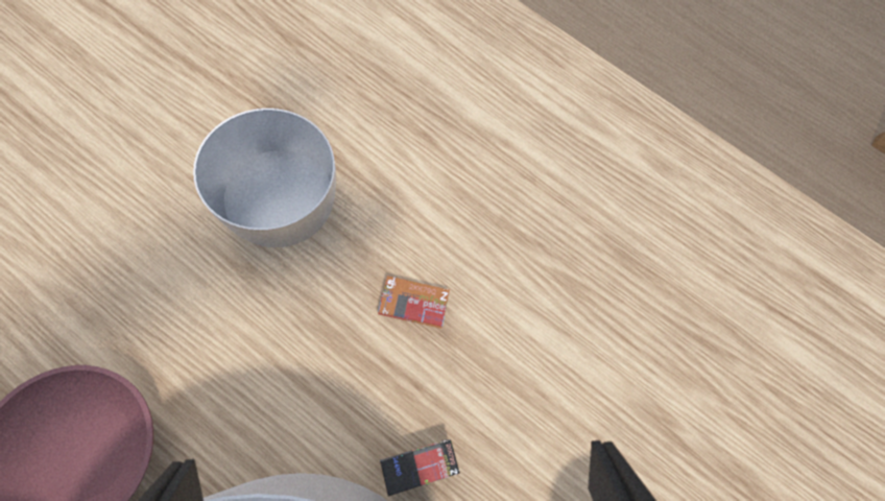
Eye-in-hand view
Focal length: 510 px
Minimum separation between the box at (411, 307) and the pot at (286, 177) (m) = 0.072
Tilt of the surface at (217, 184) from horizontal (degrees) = 81
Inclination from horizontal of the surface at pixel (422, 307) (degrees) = 0
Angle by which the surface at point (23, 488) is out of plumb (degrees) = 58
